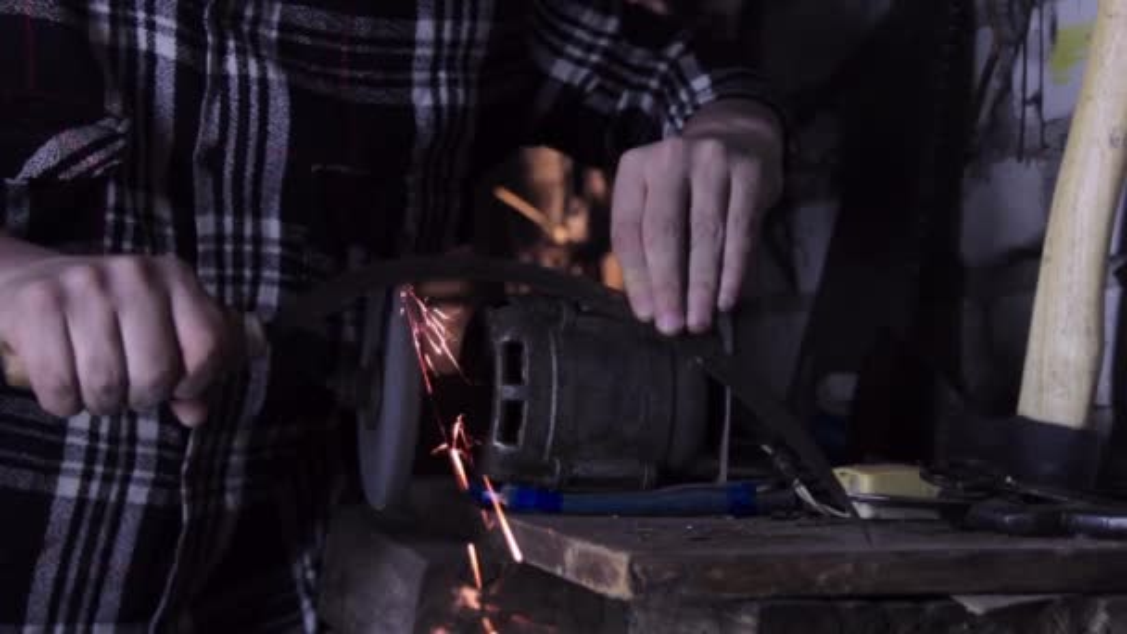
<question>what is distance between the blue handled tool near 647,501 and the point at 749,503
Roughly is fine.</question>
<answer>approximately 6 cm</answer>
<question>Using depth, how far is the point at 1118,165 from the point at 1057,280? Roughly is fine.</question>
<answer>approximately 7 cm</answer>
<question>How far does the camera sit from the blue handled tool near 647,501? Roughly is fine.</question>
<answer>approximately 122 cm</answer>
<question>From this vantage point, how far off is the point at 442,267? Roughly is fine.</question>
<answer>approximately 120 cm</answer>
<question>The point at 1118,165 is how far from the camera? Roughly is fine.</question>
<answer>approximately 125 cm</answer>
